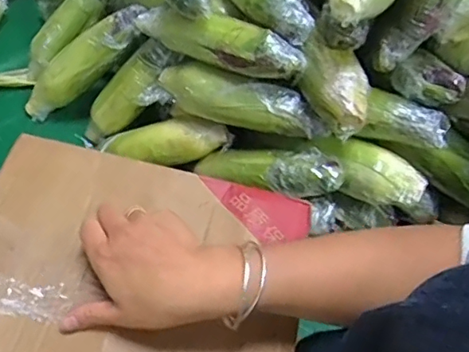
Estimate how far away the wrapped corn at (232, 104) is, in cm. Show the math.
Edges: (158, 79), (324, 127)
Physical span: about 20.0 cm
Apparent span = sqrt((324 - 158)^2 + (127 - 79)^2) = 173 px
Focal length: about 520 px
Depth = focal length * physical span / apparent span = 520 * 20.0 / 173 = 60.1 cm
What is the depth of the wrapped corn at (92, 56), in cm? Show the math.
Edges: (26, 112), (145, 9)
Physical span: about 22.5 cm
Apparent span = sqrt((145 - 26)^2 + (112 - 9)^2) = 157 px
Depth = focal length * physical span / apparent span = 520 * 22.5 / 157 = 74.5 cm
